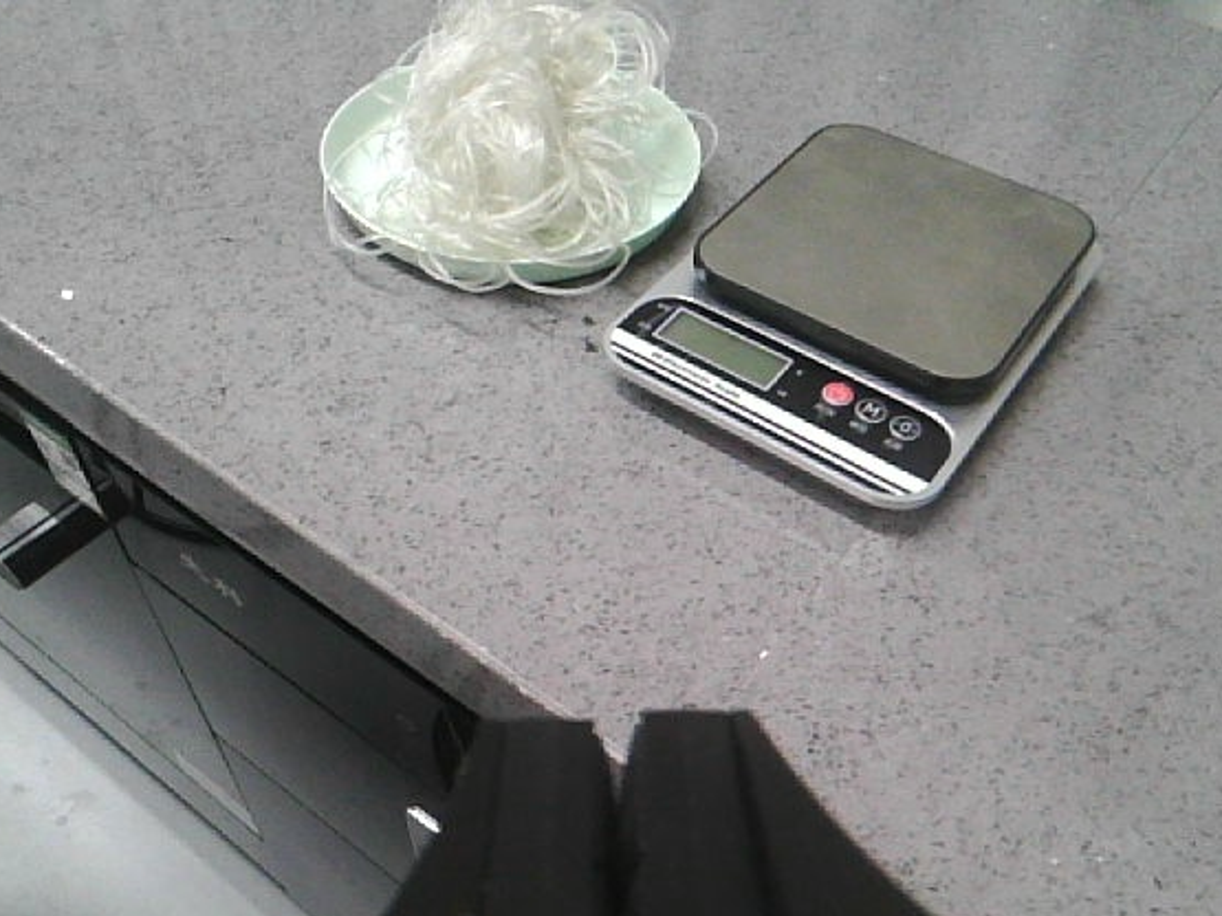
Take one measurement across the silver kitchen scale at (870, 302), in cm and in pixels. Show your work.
True size ≈ 14.0 cm
Edges: (717, 222), (1018, 379)
Size in the image = √((1018 - 717)² + (379 - 222)²) = 339 px
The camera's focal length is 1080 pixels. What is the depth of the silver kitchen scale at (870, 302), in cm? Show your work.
Distance from the camera = focal length × true size / size in the image = 1080 × 14.0 / 339 = 44.6 cm
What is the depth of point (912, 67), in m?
0.638
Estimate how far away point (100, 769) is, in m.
1.282
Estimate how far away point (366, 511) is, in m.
0.405
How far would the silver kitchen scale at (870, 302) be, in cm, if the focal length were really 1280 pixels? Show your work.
Distance from the camera = focal length × true size / size in the image = 1280 × 14.0 / 339 = 52.9 cm
